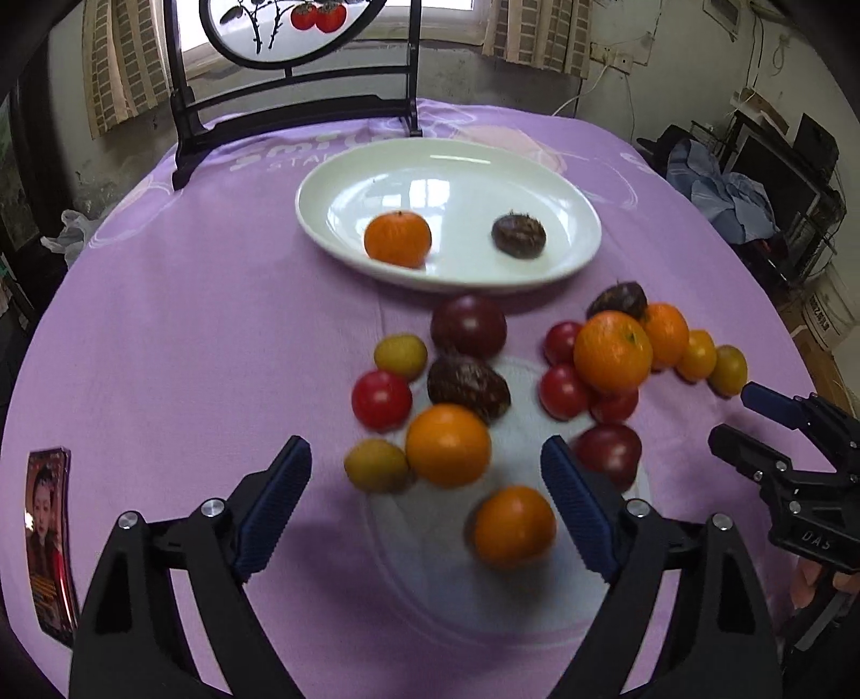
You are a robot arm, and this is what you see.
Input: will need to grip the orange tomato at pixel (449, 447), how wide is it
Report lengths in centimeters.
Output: It measures about 3.7 cm.
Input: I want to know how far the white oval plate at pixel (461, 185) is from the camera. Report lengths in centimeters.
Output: About 30.2 cm.
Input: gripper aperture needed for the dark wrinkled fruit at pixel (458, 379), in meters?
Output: It measures about 0.022 m.
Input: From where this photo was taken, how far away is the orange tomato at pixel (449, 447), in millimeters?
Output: I'd estimate 131 mm.
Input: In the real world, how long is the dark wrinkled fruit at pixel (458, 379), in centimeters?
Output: 4.0 cm end to end.
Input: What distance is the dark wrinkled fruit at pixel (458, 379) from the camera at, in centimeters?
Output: 14.5 cm.
